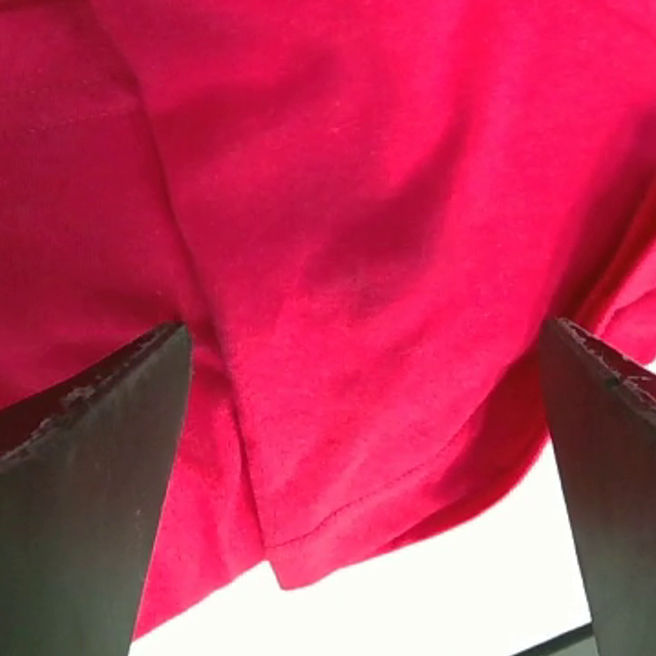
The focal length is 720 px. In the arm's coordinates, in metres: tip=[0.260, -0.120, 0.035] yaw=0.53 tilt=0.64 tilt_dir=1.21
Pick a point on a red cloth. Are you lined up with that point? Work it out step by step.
Red cloth: pixel (357, 92)
Going straight down, the gripper lands at: (340, 316)
Offset right in the picture: about 0.005 m
Offset up in the picture: about 0.048 m
Picture right, in the arm's axes = (cos(yaw), sin(yaw)) = (cos(0.53), sin(0.53)) = (0.863, 0.506)
Picture up, in the arm's axes = (-sin(yaw), cos(yaw)) = (-0.506, 0.863)
Move = offset right * picture right + offset up * picture up = 0.005 * (0.863, 0.506) + 0.048 * (-0.506, 0.863) = (-0.020, 0.044) m
New position = tip + move = (0.260, -0.120) + (-0.020, 0.044) = (0.240, -0.076) m
Distance to move = sqrt((-0.020)^2 + 0.044^2) = 0.048 m
Lined up (within 0.02 m)? 0.048 >= 0.02, so no
